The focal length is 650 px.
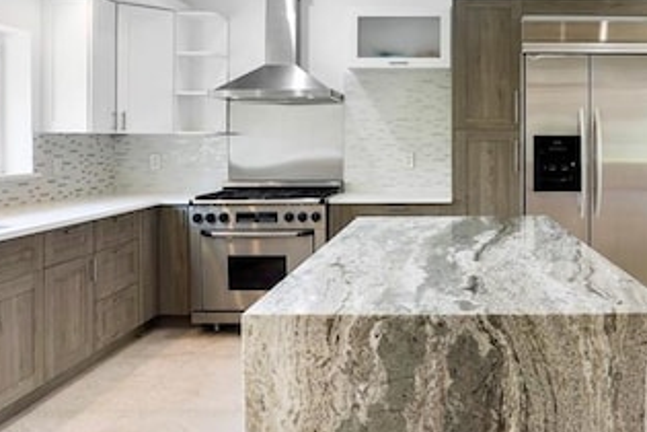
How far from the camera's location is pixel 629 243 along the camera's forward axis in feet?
13.6

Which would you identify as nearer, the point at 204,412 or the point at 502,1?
the point at 204,412

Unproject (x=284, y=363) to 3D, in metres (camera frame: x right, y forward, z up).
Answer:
(-0.07, 1.36, -0.29)

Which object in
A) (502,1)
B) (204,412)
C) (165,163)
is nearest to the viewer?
(204,412)

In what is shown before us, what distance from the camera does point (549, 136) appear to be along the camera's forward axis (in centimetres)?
417

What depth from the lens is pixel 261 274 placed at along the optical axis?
14.8 feet

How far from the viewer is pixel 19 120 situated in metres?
4.43

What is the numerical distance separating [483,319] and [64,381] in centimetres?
305

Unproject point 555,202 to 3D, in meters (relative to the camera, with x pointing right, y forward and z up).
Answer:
(1.57, 4.19, 0.08)

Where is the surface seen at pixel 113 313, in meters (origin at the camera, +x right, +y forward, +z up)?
(-1.17, 4.15, -0.54)

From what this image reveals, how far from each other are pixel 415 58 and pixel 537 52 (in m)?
0.86

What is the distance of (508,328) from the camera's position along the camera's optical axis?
1.29 meters

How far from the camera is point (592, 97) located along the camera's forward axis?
13.4 feet

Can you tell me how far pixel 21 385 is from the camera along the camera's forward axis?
3362 mm

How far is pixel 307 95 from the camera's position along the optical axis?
177 inches

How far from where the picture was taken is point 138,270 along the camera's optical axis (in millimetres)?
4411

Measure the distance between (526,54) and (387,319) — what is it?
3380 millimetres

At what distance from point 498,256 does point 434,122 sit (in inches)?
122

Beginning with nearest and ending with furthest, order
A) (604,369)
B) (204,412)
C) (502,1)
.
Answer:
(604,369)
(204,412)
(502,1)

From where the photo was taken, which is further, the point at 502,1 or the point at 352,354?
the point at 502,1

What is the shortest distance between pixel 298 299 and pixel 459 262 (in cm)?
54

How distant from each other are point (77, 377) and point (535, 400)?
3143 mm

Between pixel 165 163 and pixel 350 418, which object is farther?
pixel 165 163
